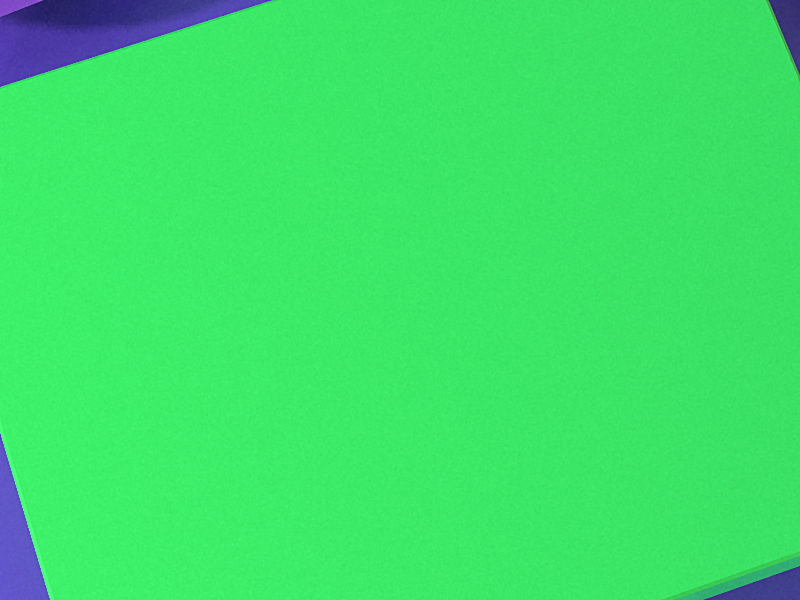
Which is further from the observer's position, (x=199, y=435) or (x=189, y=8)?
(x=189, y=8)

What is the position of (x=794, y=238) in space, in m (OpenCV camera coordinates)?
(0.081, -0.013, 0.408)

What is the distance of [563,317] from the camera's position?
1.326 feet

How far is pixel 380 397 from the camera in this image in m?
0.400

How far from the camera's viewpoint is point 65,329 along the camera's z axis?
403 millimetres

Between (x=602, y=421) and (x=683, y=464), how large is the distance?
1.8 cm

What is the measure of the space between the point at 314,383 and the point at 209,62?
2.86 inches

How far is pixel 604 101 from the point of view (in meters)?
0.415

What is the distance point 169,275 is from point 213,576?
62 millimetres

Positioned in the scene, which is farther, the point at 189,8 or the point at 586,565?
the point at 189,8

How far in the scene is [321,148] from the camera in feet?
1.355

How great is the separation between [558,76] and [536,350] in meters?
0.059

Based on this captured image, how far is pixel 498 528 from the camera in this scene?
0.394m

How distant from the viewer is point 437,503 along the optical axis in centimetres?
39.5

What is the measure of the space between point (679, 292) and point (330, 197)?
0.244ft

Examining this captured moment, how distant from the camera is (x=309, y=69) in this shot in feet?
1.369

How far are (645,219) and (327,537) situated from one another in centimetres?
9.3

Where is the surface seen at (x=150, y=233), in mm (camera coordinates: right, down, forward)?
(-51, -14, 408)

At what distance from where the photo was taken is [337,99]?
416 mm

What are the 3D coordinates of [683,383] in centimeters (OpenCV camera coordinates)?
(5.7, 1.7, 40.1)

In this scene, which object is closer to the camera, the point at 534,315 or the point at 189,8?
the point at 534,315
